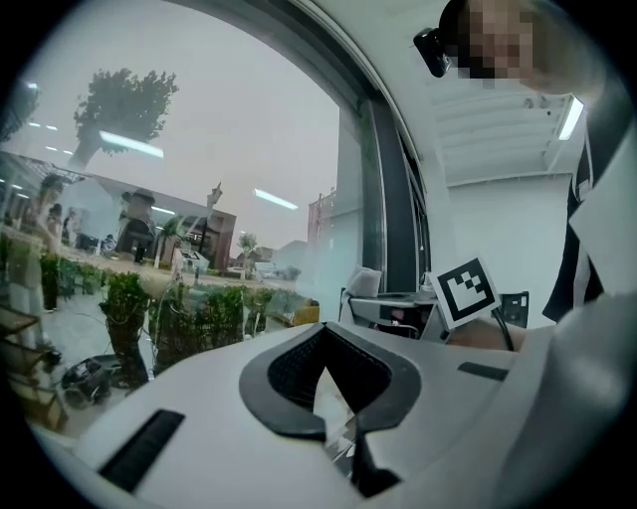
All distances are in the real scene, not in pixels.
> need distance the spot at pixel (277, 178) to the spot at pixel (431, 131)
Tell me briefly.
~165 cm
> What is the distance between the camera and the spot at pixel (431, 131)? Answer in a sentence.
It's 104 cm away.
> How far is the spot at pixel (307, 134) to the spot at pixel (412, 310)? Answer in a sentence.
It's about 80 cm.
> Say the depth of the spot at pixel (201, 193). Tell me briefly.
Roughly 36 cm from the viewpoint.
> How far would I have to move to get from the spot at pixel (433, 144) to the spot at pixel (275, 120) in a straight line? Answer in a sentence.
The distance is about 165 cm.
> distance camera the spot at pixel (275, 120)
Tell me briefly.
51 cm or so.
